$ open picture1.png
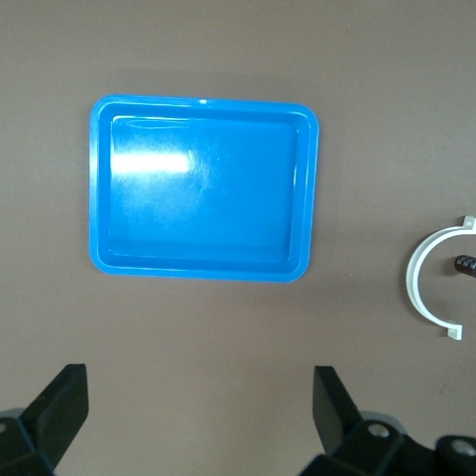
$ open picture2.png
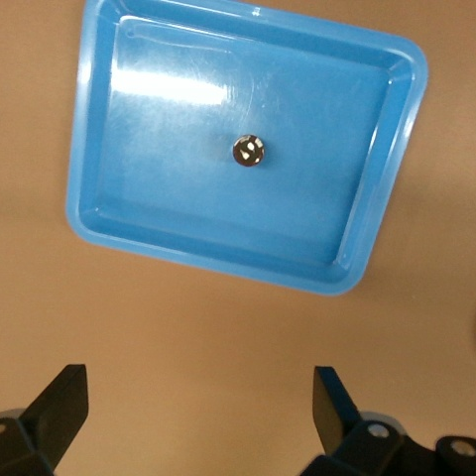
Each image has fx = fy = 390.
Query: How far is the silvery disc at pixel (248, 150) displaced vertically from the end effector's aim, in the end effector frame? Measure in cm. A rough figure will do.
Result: 13 centimetres up
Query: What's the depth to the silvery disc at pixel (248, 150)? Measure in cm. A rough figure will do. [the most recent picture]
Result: about 37 centimetres
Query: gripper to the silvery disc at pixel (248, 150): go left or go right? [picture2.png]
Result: right
